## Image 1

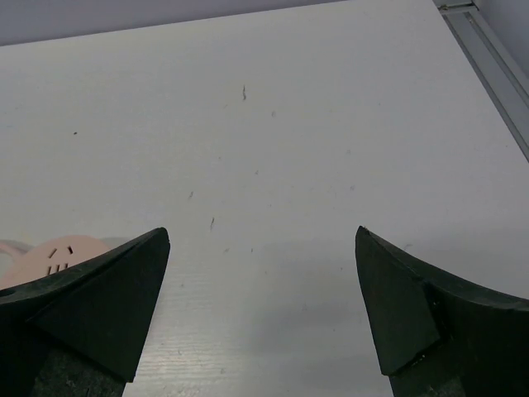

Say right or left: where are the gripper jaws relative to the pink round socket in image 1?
right
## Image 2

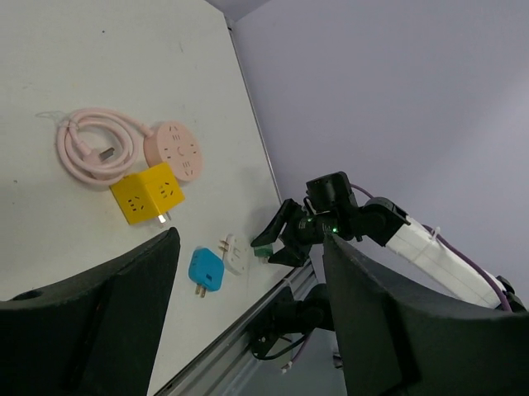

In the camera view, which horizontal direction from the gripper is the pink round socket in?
left
